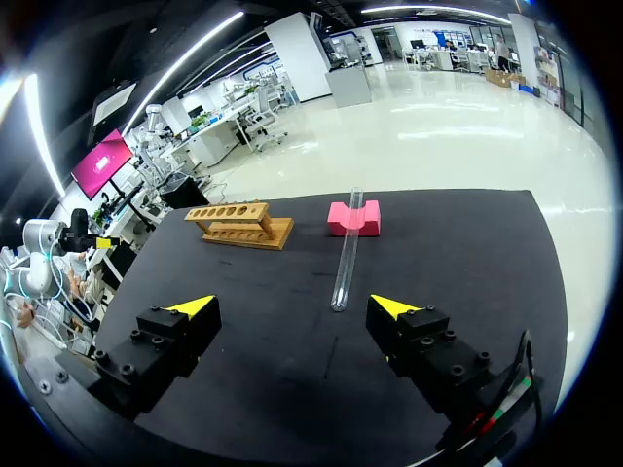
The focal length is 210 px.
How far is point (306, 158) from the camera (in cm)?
234.5
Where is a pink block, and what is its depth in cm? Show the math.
Pixel: (338, 219)
Edges: (328, 218), (380, 218)
Apparent size = 380 - 328 = 52 px
Actual size ≈ 8.0 cm
Distance from the camera = focal length × actual size / apparent size = 210 × 8.0 / 52 = 32.3 cm
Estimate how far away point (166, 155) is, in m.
2.975
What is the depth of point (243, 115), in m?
3.148
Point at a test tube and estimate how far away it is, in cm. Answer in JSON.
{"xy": [348, 248], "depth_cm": 30.8}
